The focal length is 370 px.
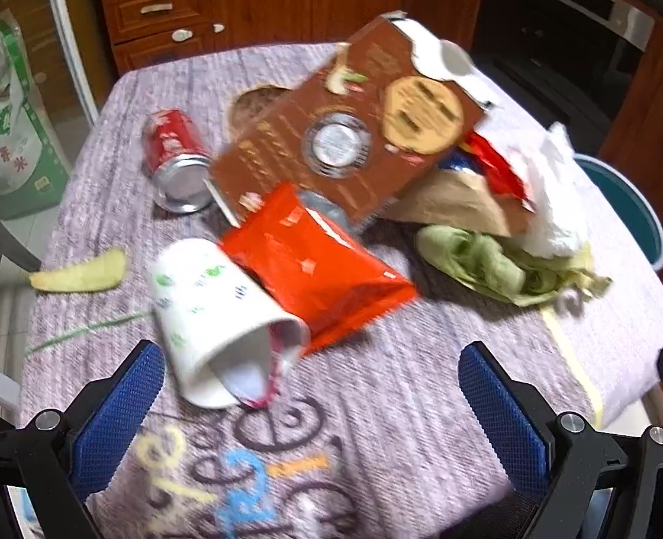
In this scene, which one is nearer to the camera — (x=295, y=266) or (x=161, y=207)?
(x=295, y=266)

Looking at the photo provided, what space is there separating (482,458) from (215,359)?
17.6 centimetres

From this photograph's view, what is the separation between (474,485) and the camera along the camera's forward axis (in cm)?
17.7

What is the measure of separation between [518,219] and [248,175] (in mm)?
188

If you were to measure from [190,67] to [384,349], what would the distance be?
1.585ft

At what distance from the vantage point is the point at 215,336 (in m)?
0.16

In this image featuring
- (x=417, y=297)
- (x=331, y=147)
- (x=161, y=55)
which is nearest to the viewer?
(x=331, y=147)

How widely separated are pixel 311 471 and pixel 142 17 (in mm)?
1511

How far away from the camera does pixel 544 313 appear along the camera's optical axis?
24.9 cm

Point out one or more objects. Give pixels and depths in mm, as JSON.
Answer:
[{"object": "cloth-covered table", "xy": [380, 429], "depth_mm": 199}, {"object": "tipped white paper cup", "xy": [214, 317], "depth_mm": 165}, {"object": "orange snack bag", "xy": [321, 263], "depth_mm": 194}, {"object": "red can", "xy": [173, 151], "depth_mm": 247}, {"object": "brown carton", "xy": [350, 133], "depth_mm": 221}, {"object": "yellowish peel", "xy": [84, 275], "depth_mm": 238}]

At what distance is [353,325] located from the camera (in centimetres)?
21.1

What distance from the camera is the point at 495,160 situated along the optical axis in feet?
0.71

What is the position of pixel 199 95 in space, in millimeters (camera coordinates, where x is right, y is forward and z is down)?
(-165, 399, -218)

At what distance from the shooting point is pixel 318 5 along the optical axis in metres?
1.20

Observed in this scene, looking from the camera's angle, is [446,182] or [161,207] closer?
[446,182]

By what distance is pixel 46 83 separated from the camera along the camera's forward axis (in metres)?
0.74

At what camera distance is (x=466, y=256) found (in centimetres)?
23.3

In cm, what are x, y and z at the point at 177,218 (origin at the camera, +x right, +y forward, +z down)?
(-12.9, 28.2, -4.2)
